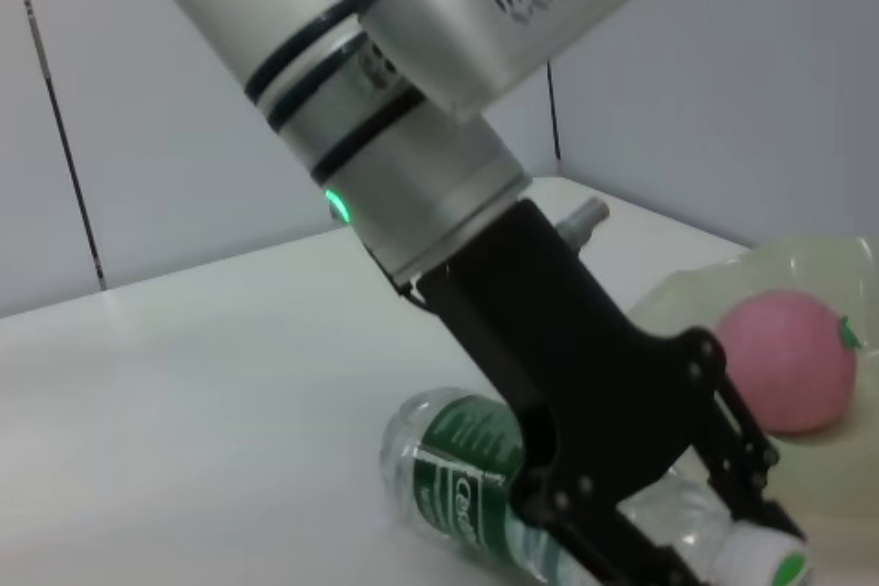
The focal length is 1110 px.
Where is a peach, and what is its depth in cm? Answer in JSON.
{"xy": [786, 361], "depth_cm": 48.6}
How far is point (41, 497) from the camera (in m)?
0.574
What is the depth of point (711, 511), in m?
0.366
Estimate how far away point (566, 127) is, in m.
0.940
